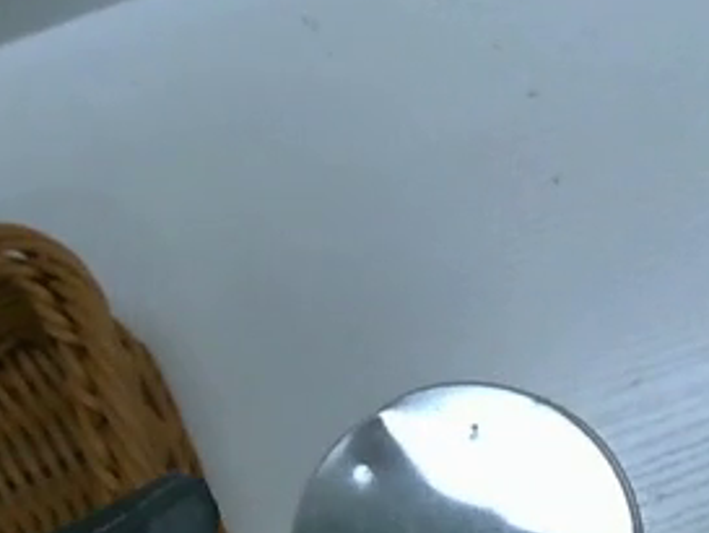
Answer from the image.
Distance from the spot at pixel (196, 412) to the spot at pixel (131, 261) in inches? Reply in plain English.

Straight line: 2.3 inches.

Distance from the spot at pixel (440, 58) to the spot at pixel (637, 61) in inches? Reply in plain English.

Straight line: 2.7 inches.

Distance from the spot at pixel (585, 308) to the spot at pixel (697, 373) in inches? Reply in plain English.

Straight line: 1.6 inches.

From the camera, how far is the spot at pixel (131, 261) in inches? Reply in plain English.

Its depth is about 14.2 inches.

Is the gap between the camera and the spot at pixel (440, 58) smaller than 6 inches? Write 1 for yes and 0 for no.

0

